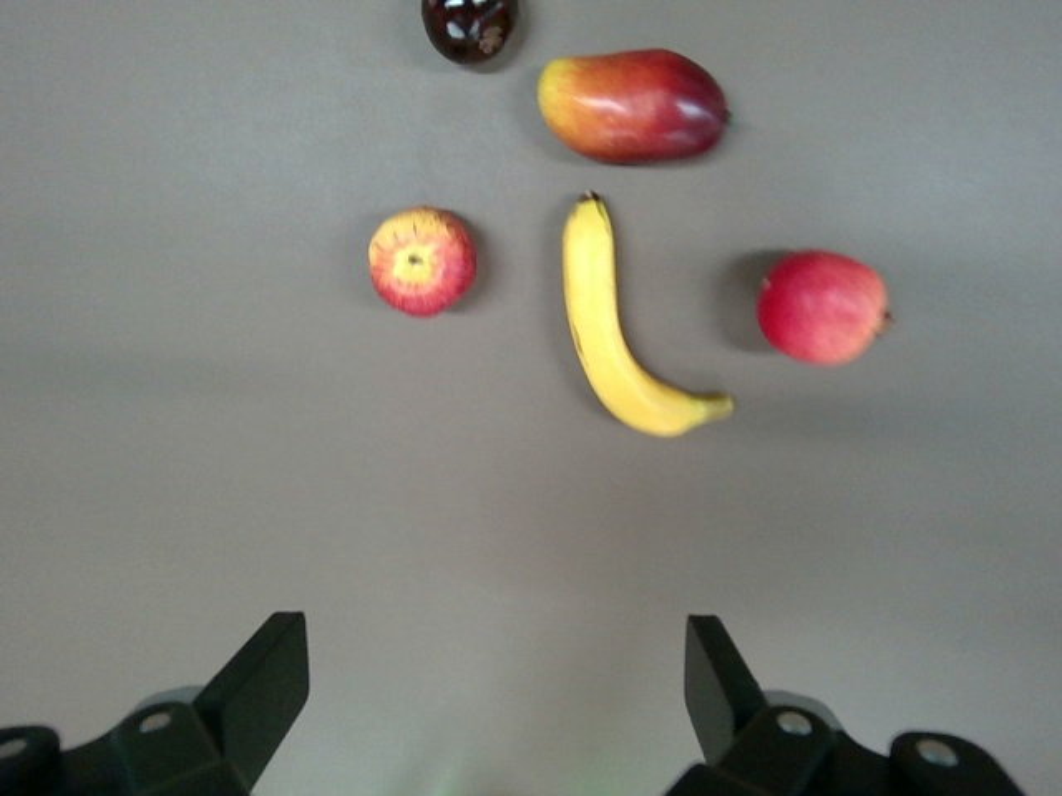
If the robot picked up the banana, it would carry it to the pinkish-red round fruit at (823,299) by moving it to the right in the frame.
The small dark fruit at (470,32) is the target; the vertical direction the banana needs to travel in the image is up.
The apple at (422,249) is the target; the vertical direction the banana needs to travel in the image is up.
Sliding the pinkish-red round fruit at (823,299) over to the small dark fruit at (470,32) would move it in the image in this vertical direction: up.
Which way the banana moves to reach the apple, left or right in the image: left.
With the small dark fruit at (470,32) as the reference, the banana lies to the right in the picture.
